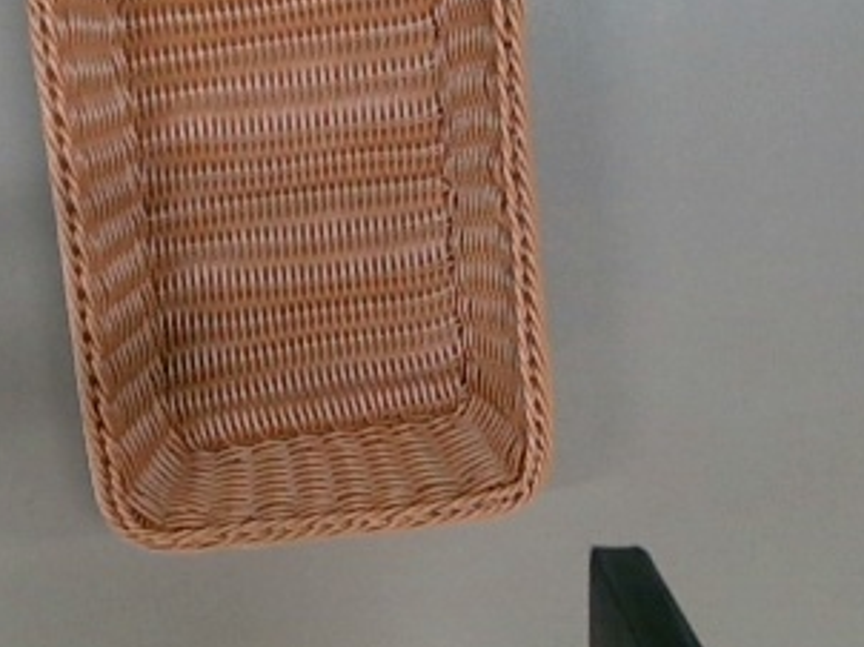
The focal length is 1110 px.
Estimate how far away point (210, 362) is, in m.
0.635
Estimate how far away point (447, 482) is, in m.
0.602
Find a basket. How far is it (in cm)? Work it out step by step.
Pixel: (284, 98)
Edge pixels: (61, 238), (533, 182)
Apparent size = sqrt((533 - 61)^2 + (238 - 182)^2) = 475 px
True size ≈ 24.2 cm
Depth = focal length * true size / apparent size = 1110 * 24.2 / 475 = 56.6 cm
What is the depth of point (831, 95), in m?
0.616
